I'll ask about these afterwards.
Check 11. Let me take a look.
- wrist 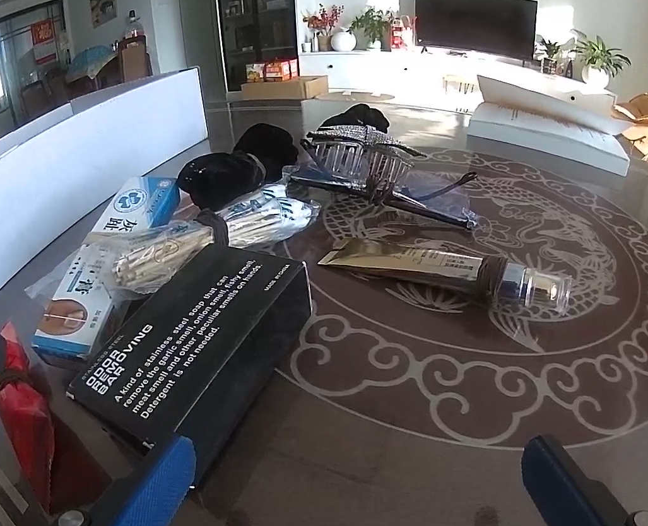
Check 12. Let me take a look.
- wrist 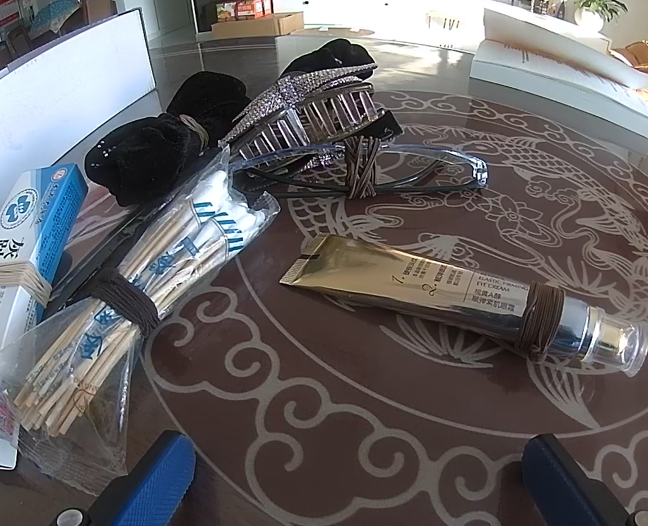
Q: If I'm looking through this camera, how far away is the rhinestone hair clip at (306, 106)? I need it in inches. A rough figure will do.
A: Its depth is about 7 inches.
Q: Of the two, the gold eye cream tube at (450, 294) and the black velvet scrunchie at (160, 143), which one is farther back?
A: The black velvet scrunchie is more distant.
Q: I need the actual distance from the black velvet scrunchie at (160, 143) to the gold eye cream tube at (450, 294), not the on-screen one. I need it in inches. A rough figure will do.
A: About 5 inches.
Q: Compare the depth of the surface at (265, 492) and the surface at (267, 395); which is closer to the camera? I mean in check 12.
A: That's the surface at (265, 492).
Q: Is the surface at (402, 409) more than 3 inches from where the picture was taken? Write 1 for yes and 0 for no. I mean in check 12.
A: 1
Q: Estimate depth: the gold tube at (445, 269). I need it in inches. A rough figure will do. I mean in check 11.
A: About 7 inches from the camera.
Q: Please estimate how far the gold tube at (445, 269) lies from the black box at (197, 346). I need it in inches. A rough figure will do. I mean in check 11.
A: Somewhere around 5 inches.
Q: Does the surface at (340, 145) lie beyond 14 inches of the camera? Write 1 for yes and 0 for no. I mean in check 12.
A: 0
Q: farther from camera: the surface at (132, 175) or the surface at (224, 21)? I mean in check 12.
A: Farther: the surface at (224, 21)
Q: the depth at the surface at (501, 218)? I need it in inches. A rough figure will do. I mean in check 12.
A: The surface at (501, 218) sits about 7 inches away.
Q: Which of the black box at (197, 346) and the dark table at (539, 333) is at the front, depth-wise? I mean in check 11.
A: The closer one is the black box.
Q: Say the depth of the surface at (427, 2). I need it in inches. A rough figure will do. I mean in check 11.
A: About 94 inches from the camera.
